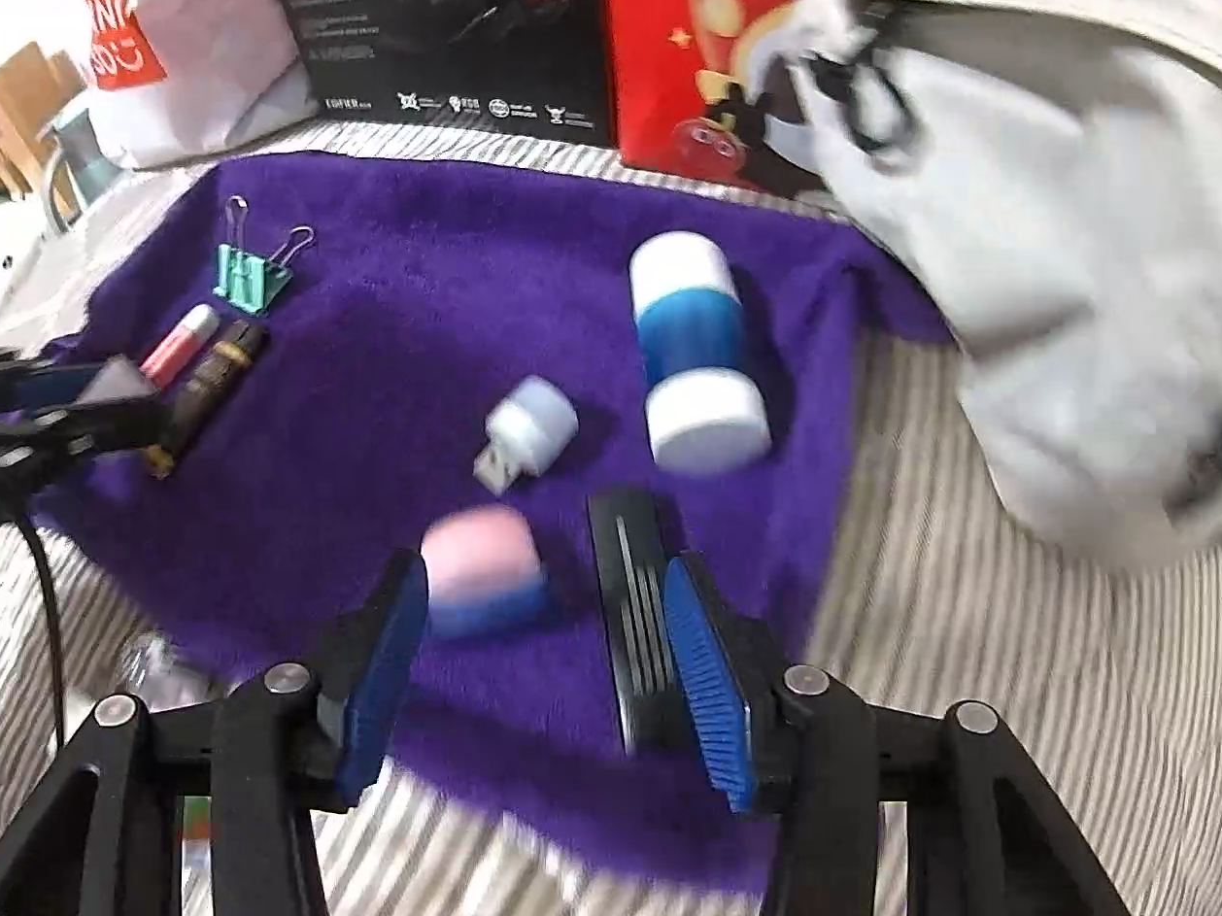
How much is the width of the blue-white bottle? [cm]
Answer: 3.2cm, roughly.
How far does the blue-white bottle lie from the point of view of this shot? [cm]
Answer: Looks like 16.2cm.
